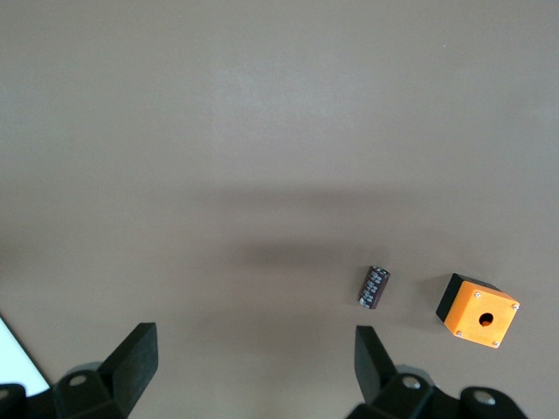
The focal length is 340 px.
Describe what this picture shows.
Two black gripper fingers reach in from the bottom edge over a plain greyish surface, where a small dark piece with light markings sits near an orange and black block.
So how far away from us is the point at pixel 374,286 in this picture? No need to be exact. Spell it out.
Fifty-one centimetres.
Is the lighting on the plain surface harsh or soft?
Soft, with blurry shadows
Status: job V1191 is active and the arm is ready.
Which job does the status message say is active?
V1191
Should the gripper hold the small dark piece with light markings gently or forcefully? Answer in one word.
Gently
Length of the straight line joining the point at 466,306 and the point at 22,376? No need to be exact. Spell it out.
Seventy-four centimetres.
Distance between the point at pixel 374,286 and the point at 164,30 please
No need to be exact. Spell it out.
Forty-eight centimetres.
